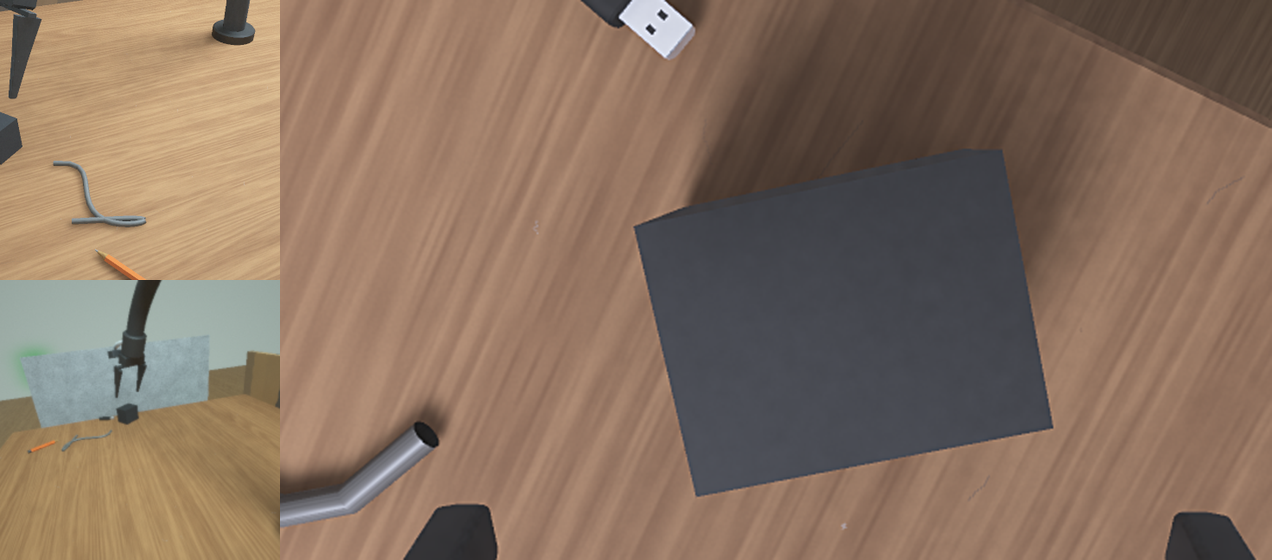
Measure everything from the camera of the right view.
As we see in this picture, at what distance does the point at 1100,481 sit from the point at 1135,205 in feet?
0.19

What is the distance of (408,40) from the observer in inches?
8.19

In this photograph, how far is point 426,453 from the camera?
0.21 m

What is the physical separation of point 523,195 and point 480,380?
1.57 inches

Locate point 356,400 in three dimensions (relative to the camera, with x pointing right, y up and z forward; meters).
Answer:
(-0.088, -0.025, 0.219)

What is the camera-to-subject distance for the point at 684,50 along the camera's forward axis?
205 millimetres

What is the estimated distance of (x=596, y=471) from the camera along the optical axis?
0.22m

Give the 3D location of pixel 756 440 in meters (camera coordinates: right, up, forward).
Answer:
(-0.003, -0.025, 0.162)

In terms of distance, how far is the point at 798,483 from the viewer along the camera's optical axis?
0.21 m

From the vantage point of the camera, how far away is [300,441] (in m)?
0.22

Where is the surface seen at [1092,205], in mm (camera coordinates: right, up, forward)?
(63, 15, 203)

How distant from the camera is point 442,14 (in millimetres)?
207

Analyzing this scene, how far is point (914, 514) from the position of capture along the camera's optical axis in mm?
214

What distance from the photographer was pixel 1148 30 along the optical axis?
1075 mm
